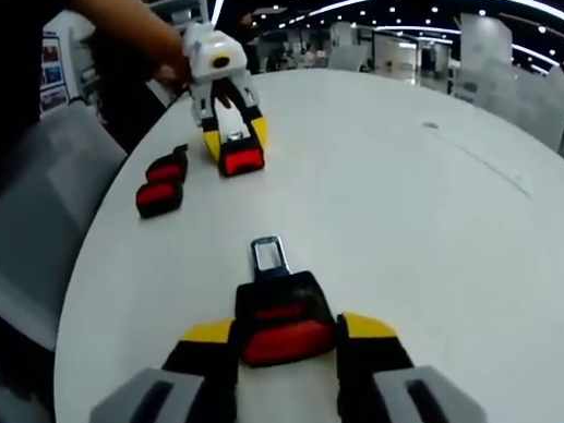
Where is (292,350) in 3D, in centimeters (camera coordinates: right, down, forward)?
(0.5, 6.6, 9.5)

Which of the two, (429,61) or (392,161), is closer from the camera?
(392,161)

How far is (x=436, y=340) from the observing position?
0.327ft

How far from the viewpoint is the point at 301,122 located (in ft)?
1.364

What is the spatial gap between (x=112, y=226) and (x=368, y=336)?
0.285m

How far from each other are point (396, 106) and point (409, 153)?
1.051 feet

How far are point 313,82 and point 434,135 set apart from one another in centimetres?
71.2

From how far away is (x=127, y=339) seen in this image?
0.387 ft

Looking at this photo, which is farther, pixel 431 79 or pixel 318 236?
pixel 431 79

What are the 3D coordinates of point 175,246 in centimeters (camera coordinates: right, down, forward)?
(-9.6, 3.1, 18.9)

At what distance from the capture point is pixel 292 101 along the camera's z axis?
1.884 ft

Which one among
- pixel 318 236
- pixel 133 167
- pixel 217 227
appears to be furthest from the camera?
pixel 133 167

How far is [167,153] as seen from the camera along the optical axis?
1.270 ft

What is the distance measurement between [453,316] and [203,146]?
1.337 ft

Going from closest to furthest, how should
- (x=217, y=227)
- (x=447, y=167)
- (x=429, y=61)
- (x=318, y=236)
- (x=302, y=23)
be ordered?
(x=318, y=236)
(x=217, y=227)
(x=447, y=167)
(x=429, y=61)
(x=302, y=23)

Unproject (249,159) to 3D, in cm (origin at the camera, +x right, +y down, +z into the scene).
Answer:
(-3.8, -6.0, 26.1)

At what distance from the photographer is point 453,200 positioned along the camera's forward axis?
0.647ft

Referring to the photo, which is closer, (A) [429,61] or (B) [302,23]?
(A) [429,61]

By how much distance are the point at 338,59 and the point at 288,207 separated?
1.816 meters

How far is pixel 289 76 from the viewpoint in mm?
1144

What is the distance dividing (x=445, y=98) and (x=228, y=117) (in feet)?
2.753

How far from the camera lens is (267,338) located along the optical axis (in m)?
0.096

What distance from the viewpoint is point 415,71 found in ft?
14.690
